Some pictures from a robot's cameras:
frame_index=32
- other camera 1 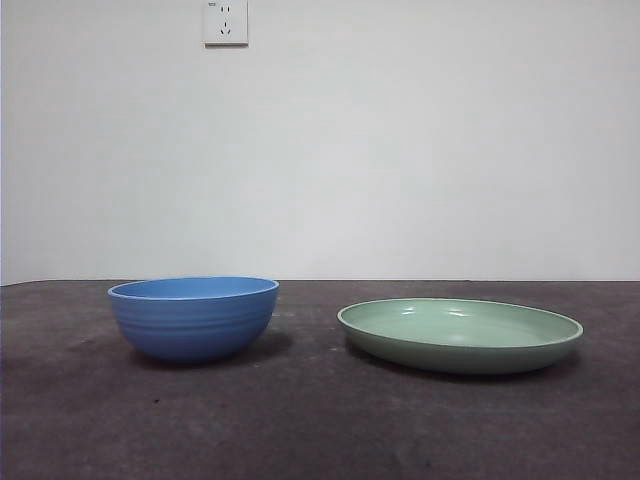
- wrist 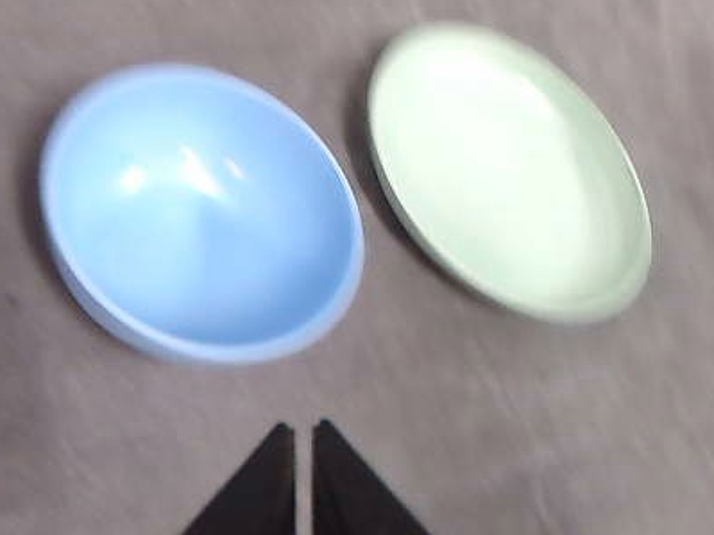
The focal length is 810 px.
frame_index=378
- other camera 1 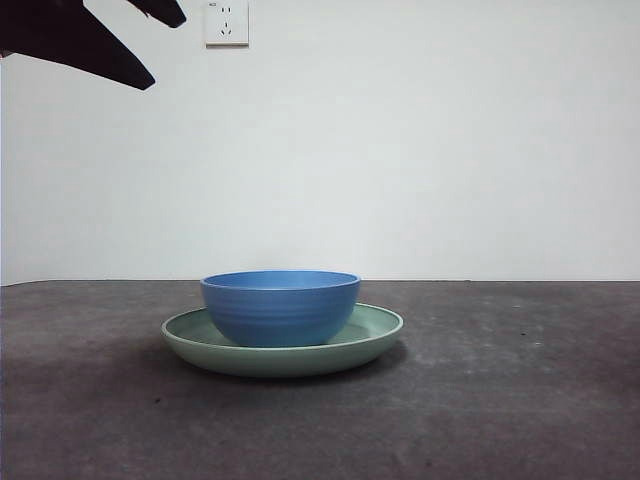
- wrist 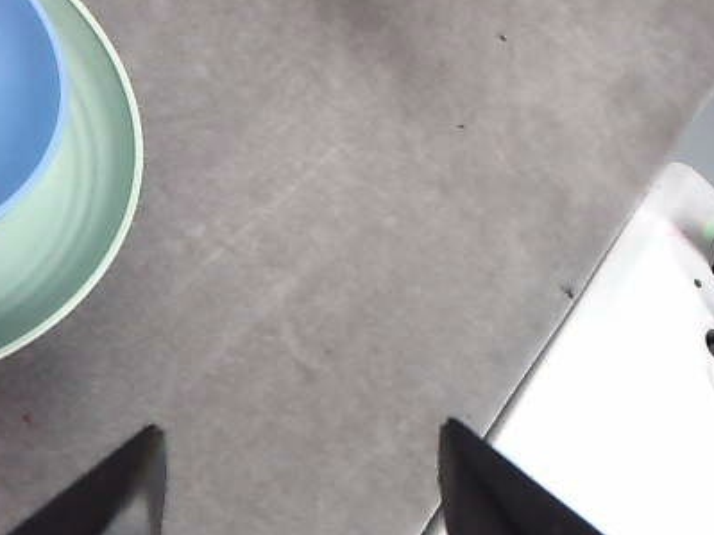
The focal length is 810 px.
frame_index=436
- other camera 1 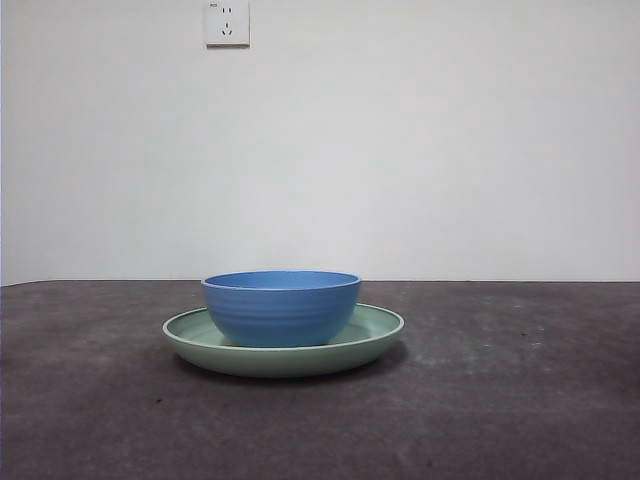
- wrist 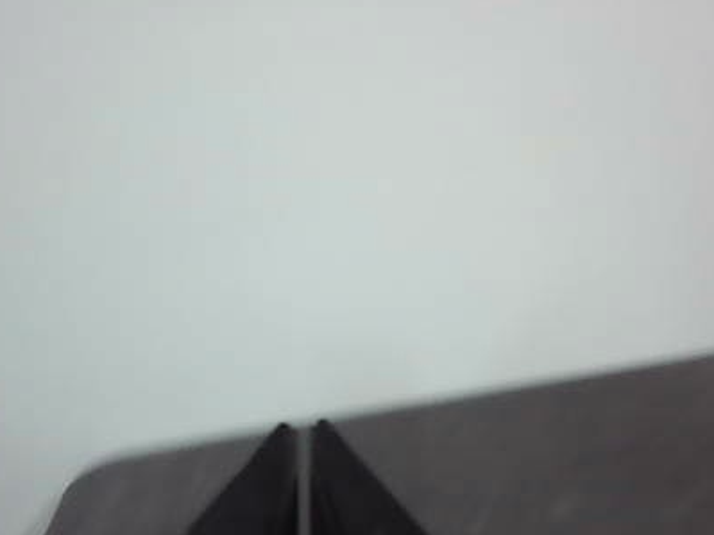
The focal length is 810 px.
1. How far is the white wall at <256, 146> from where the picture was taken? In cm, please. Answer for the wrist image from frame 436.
72.4 centimetres or so.
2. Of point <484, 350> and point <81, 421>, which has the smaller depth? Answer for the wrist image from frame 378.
Point <81, 421> is closer.
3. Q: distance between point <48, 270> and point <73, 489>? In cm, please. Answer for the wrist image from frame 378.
My estimate is 20.4 centimetres.
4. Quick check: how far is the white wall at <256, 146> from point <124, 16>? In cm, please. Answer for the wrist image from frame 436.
Close to 15.7 centimetres.
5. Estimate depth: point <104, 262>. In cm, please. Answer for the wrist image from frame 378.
Roughly 28.2 centimetres.
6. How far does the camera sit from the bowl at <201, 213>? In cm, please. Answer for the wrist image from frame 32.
Around 37.8 centimetres.
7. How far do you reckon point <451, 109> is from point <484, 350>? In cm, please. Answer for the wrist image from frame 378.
About 13.8 centimetres apart.
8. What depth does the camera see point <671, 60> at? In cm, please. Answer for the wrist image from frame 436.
It's about 75.1 centimetres away.
